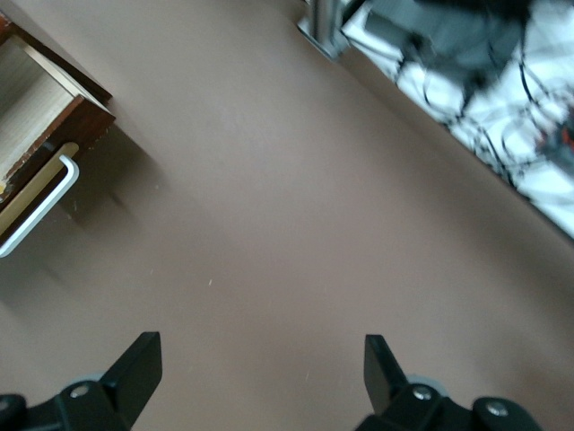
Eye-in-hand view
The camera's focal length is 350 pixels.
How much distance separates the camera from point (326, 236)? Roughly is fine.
23 inches.
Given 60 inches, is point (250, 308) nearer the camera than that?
Yes.
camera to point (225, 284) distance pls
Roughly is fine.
23 inches.
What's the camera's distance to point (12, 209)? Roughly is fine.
17 inches.
